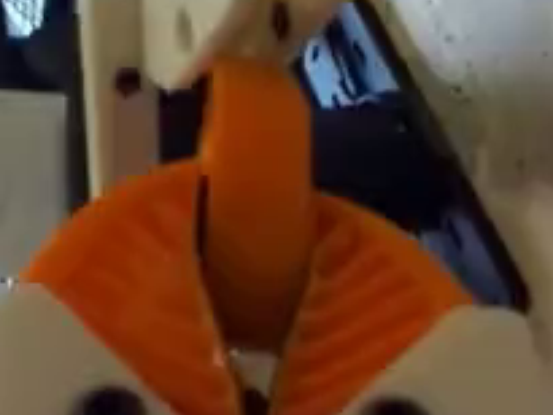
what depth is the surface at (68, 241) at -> 6.7 inches
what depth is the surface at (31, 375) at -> 5.7 inches
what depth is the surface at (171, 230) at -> 6.8 inches
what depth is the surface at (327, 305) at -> 6.6 inches
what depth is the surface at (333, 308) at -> 6.6 inches
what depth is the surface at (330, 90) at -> 20.9 inches
